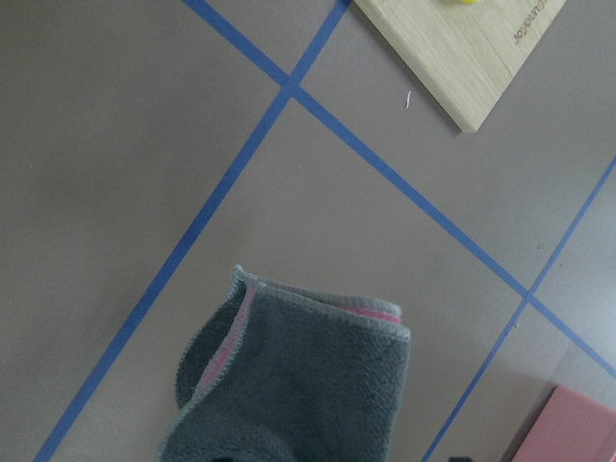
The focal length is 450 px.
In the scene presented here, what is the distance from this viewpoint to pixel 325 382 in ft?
0.68

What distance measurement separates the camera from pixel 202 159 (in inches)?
12.78

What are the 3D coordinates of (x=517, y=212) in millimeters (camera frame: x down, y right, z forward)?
(-24, 229, 491)

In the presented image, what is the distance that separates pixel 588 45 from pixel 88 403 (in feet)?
1.91

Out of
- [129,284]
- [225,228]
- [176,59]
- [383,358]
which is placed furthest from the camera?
[225,228]

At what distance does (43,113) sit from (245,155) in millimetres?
133

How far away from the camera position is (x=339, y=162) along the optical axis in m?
0.38

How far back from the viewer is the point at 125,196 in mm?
308

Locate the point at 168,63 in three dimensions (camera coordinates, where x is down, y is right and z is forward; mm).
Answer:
(-114, -93, 298)

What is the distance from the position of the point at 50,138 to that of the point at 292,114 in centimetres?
16.6

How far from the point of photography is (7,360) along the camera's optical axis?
11.86 inches

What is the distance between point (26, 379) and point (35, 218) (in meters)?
0.12

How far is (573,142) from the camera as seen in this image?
0.50 meters

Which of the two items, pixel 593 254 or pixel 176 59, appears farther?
pixel 593 254

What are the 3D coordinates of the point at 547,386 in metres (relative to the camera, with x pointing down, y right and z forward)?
(0.209, 0.326, 0.611)

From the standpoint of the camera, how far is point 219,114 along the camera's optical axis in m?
0.32

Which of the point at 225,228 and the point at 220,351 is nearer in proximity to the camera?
the point at 220,351

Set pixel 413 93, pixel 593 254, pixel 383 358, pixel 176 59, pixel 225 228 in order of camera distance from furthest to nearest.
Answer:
pixel 593 254 > pixel 413 93 > pixel 225 228 > pixel 176 59 > pixel 383 358

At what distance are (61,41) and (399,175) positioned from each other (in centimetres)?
27.7

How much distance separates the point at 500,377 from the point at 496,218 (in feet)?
0.70

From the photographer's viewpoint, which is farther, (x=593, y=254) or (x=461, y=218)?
(x=593, y=254)

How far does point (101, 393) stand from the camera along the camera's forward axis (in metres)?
0.34

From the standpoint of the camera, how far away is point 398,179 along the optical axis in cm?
40.7
